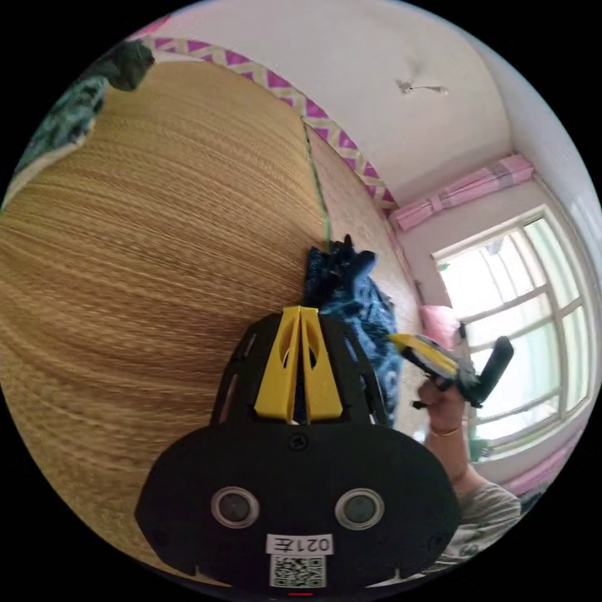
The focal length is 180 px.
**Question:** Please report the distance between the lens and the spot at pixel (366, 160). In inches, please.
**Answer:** That's 44.3 inches.

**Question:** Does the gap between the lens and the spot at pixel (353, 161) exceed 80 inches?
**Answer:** No.

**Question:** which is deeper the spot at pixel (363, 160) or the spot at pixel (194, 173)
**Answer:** The spot at pixel (363, 160).

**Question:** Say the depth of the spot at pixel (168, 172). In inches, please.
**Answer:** The spot at pixel (168, 172) sits about 4.6 inches away.

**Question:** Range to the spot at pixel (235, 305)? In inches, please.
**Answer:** About 5.7 inches from the camera.

